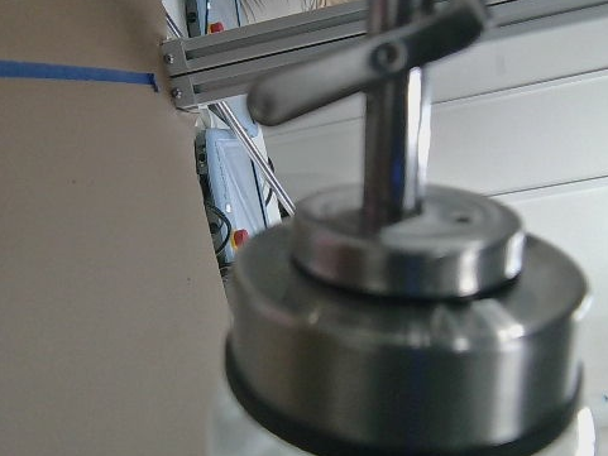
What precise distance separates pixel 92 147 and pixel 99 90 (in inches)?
1.99

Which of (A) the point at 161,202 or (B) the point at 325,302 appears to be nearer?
(B) the point at 325,302

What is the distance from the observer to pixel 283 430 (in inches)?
7.24

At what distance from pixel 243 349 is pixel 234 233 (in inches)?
27.52

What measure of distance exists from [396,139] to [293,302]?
62 millimetres

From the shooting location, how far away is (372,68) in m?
0.17

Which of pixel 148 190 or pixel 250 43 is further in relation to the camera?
pixel 250 43

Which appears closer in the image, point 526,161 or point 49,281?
point 49,281

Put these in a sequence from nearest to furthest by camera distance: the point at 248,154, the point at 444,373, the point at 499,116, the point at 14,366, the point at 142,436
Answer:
the point at 444,373
the point at 14,366
the point at 142,436
the point at 248,154
the point at 499,116

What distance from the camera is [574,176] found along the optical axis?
7.769ft

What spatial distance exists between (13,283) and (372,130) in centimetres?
23.6

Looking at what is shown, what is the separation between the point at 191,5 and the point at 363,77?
0.84 m

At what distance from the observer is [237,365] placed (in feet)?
0.66

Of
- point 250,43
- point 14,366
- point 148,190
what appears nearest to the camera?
point 14,366

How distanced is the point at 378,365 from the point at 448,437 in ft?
0.10

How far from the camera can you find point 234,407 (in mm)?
222

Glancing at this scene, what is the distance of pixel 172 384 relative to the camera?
1.595 ft

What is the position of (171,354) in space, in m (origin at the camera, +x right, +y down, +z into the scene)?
(-0.110, 0.105, 0.492)

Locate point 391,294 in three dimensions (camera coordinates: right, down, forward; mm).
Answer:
(27, 20, 178)

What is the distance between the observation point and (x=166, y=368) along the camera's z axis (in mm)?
481

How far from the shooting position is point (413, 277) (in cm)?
17.5

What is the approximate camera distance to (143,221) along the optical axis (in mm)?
482

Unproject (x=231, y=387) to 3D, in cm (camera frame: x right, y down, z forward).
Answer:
(-2.5, 5.5, 20.4)
